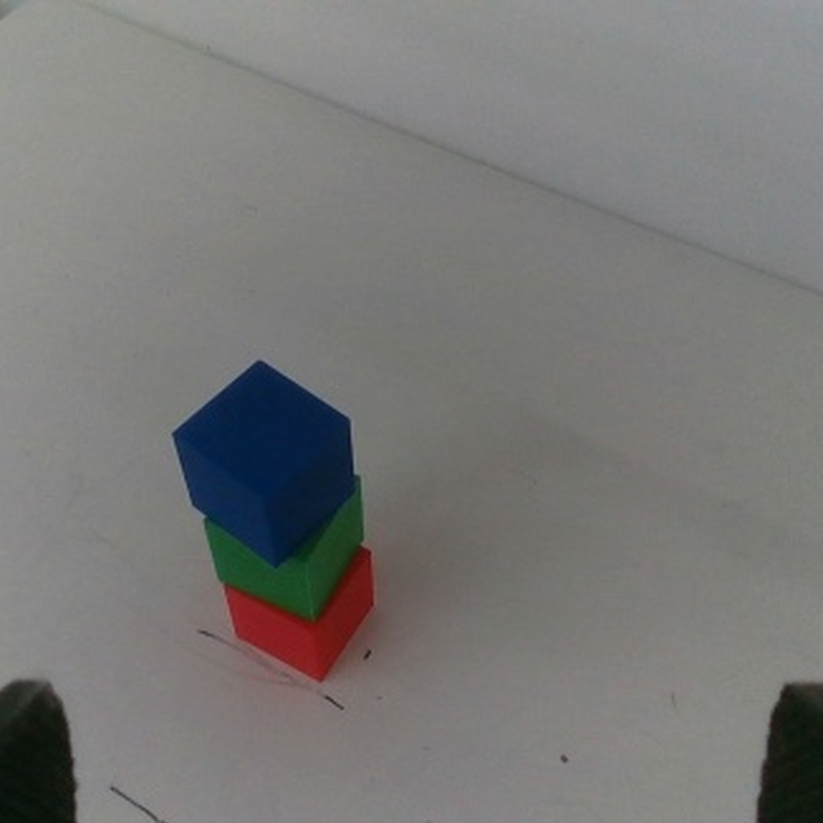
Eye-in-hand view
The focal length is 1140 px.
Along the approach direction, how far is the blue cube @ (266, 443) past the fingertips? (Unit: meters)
0.313 m.
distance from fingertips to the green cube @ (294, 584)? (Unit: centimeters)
36.4 cm.
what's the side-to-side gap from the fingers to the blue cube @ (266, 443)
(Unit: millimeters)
42 mm left.
